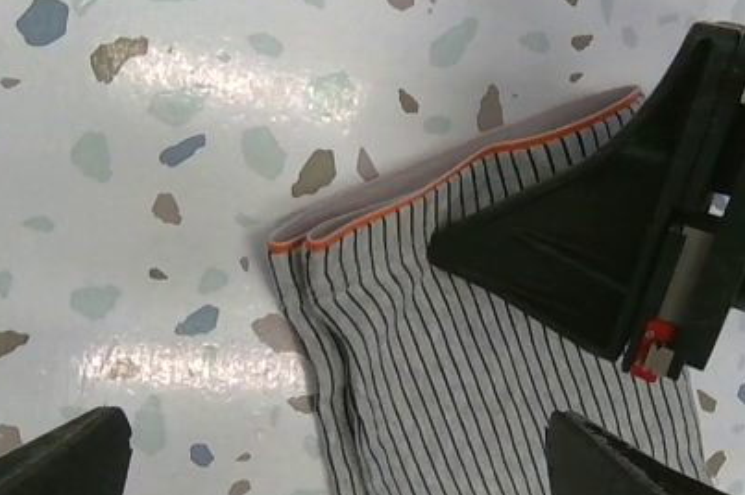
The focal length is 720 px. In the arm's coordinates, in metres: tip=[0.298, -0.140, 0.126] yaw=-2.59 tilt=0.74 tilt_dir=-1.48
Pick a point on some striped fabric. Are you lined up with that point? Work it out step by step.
Striped fabric: at (440, 383)
Where the gripper would land if lowered vertically: (225, 319)
Gap right in the picture ≈ 0.084 m
Gap up in the picture ≈ -0.032 m
Picture right, in the arm's axes = (cos(yaw), sin(yaw)) = (cos(-2.59), sin(-2.59)) = (-0.852, -0.524)
Picture up, in the arm's axes = (-sin(yaw), cos(yaw)) = (0.524, -0.852)
Move = gap right × picture right + gap up × picture up = 0.084 × (-0.852, -0.524) + (-0.032) × (0.524, -0.852) = (-0.088, -0.017) m
Goal = tip + move = (0.298, -0.140) + (-0.088, -0.017) = (0.210, -0.157) m
Distance to move = √((-0.088)² + (-0.017)²) = 0.090 m
Lined up (within 0.02 m)? 0.090 ≥ 0.02, so no
